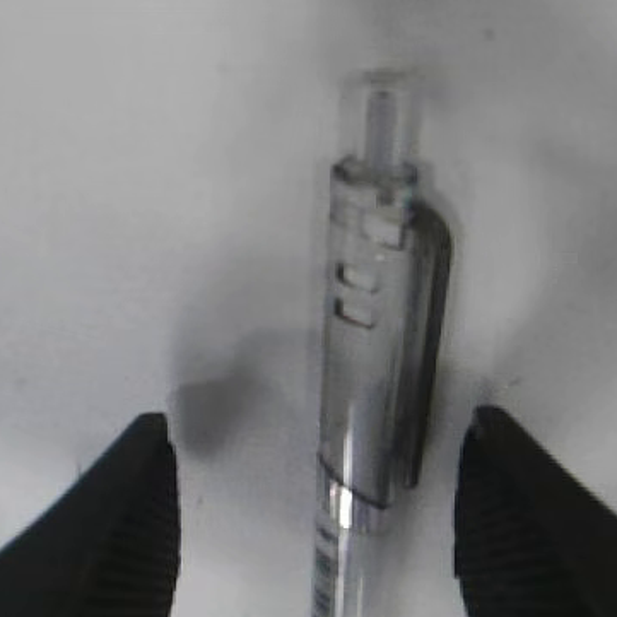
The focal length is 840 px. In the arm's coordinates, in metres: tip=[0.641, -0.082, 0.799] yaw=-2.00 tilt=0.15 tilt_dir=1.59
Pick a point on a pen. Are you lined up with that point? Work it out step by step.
Pen: at (390, 243)
Spot straight below the gripper: (311, 433)
Error right in the picture ≈ 0.010 m
Error up in the picture ≈ 0.032 m
Picture right, in the arm's axes = (cos(yaw), sin(yaw)) = (cos(-2.00), sin(-2.00)) = (-0.416, -0.909)
Picture up, in the arm's axes = (-sin(yaw), cos(yaw)) = (0.909, -0.416)
Move = error right * picture right + error up * picture up = 0.010 * (-0.416, -0.909) + 0.032 * (0.909, -0.416) = (0.025, -0.022) m
Goal = tip + move = (0.641, -0.082) + (0.025, -0.022) = (0.666, -0.104) m
Length of the move = sqrt(0.025^2 + (-0.022)^2) = 0.033 m
Lined up (within 0.02 m)? 0.033 >= 0.02, so no
